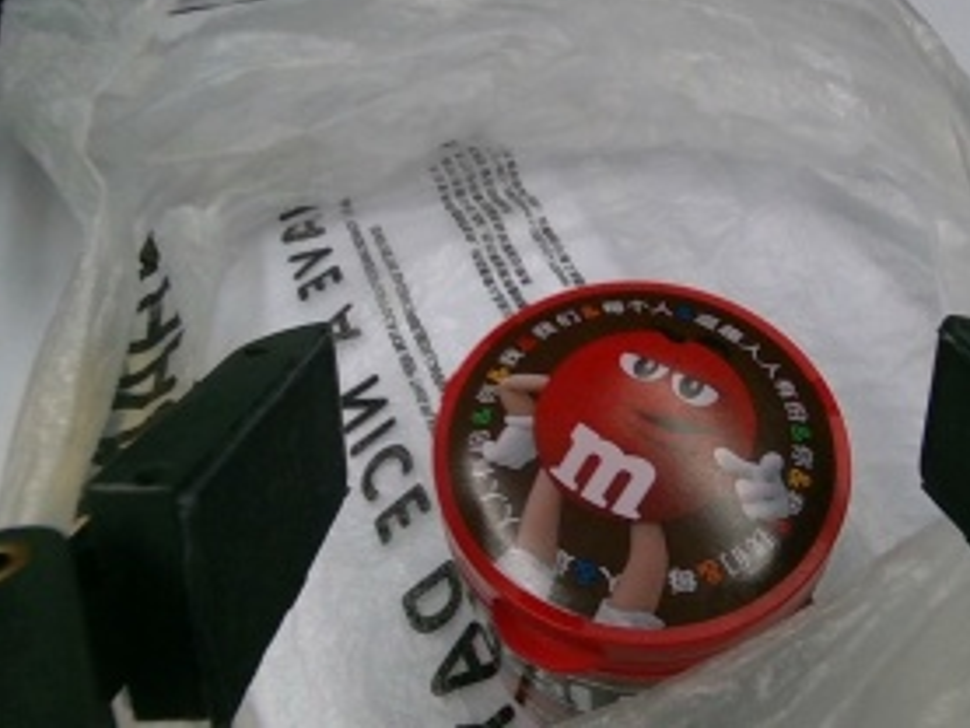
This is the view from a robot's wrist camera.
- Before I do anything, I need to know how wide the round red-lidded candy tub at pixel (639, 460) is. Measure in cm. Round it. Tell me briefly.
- Maybe 6 cm.
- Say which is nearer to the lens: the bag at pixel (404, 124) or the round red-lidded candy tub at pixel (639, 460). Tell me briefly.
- The closer one is the round red-lidded candy tub.
